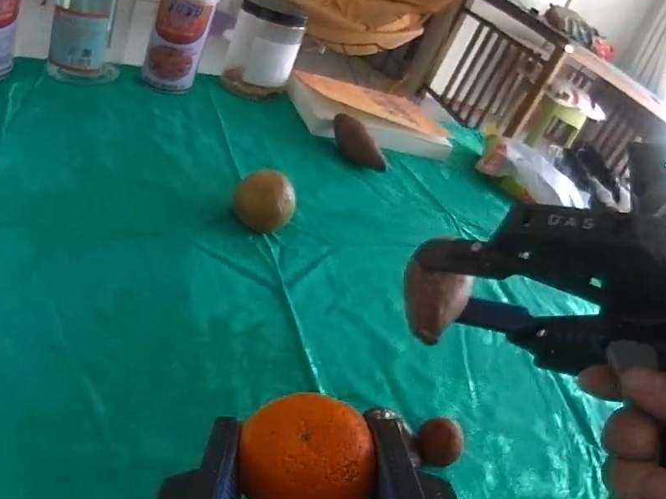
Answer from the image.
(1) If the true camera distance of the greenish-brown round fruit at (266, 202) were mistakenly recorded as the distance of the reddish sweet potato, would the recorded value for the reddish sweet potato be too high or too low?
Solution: too high
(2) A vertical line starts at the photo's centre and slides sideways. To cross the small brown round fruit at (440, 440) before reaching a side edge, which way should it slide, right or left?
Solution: right
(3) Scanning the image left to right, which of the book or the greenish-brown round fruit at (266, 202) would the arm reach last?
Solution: the book
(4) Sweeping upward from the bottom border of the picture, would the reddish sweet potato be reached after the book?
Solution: no
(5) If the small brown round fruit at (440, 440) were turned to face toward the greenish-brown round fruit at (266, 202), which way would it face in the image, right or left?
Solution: left
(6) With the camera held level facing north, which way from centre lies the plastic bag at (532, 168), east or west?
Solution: east
